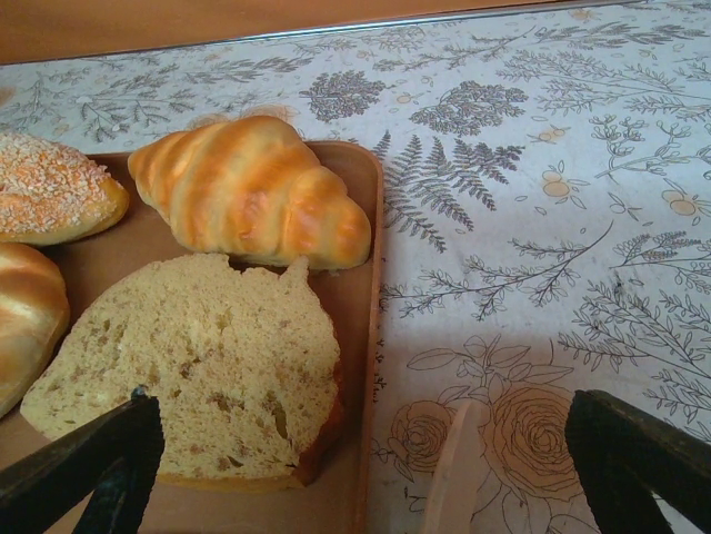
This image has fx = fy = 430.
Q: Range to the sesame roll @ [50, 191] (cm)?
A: 21.1
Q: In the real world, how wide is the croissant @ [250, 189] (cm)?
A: 6.9
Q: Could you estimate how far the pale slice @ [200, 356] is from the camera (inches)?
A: 6.3
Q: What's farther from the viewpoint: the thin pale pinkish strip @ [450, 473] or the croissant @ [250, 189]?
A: croissant
